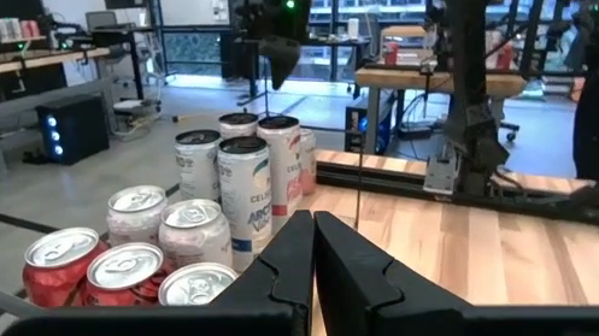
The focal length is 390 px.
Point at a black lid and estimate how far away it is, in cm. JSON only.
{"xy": [240, 145], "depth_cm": 44.5}
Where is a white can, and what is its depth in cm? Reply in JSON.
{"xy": [139, 202], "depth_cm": 38.7}
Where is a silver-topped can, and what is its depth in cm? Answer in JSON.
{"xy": [194, 233], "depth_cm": 34.3}
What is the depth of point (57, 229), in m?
2.264
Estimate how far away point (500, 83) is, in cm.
175.0
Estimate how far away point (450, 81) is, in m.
2.027
